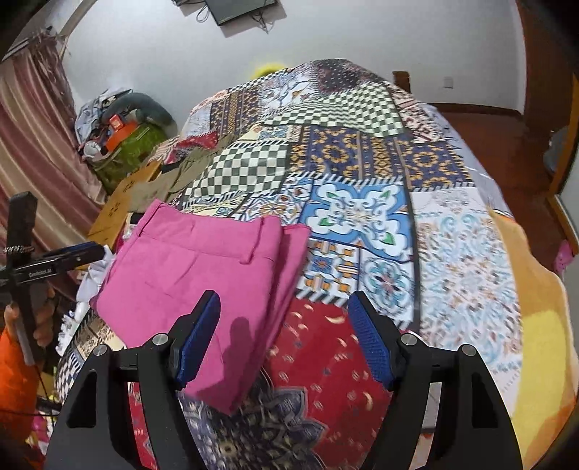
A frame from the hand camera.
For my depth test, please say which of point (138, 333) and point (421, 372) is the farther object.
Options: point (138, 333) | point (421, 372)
point (138, 333)
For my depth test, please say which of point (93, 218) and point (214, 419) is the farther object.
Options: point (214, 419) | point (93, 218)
point (93, 218)
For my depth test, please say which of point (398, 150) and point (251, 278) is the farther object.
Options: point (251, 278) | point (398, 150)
point (398, 150)
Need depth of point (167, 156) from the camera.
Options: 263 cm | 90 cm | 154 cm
90 cm
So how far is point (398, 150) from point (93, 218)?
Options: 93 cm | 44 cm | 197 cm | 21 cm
197 cm
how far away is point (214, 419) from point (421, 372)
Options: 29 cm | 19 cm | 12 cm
12 cm
